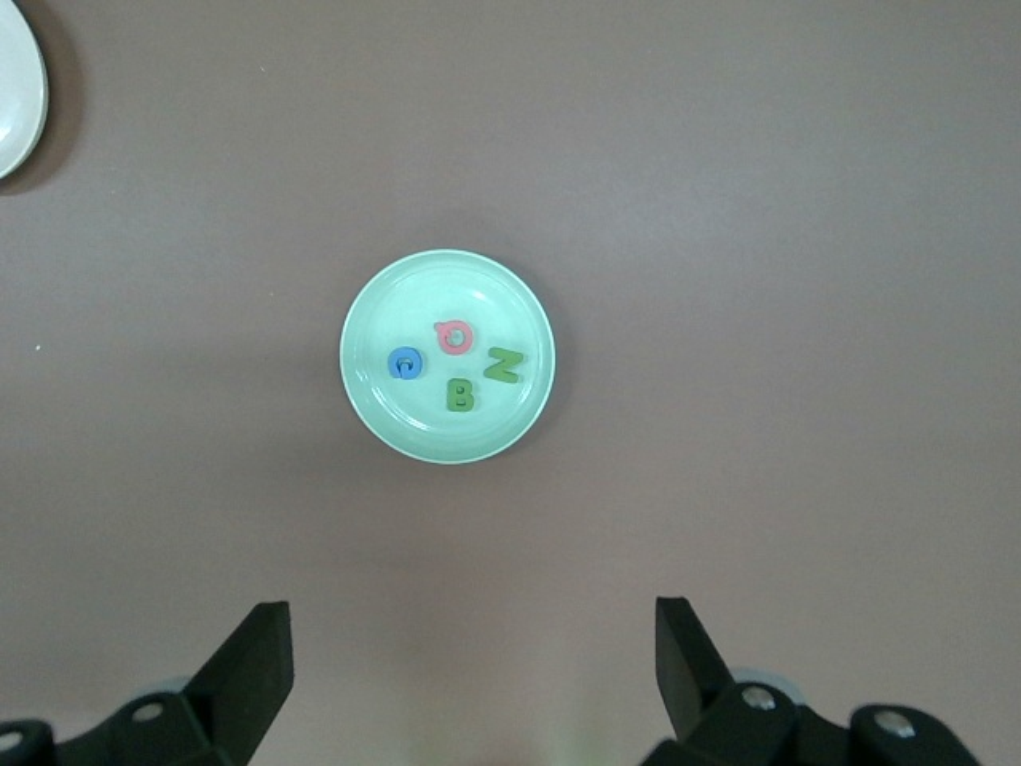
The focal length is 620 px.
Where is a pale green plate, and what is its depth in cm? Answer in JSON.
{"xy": [382, 412], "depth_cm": 59.2}
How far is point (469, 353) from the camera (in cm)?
58.8
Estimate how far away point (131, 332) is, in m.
0.60
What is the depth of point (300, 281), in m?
0.59
